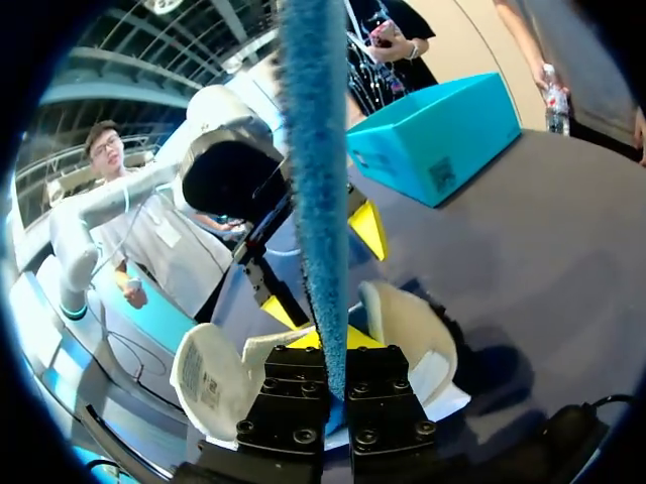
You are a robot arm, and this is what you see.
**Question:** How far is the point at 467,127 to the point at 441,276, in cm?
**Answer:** Roughly 24.2cm.

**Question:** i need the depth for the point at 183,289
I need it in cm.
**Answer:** Roughly 66.8cm.

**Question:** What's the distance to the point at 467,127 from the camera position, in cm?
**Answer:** Roughly 24.9cm.

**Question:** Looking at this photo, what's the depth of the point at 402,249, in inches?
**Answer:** Roughly 11.4in.

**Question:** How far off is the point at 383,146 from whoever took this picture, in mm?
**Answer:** Roughly 313mm.

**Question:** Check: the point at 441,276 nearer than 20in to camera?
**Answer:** Yes.

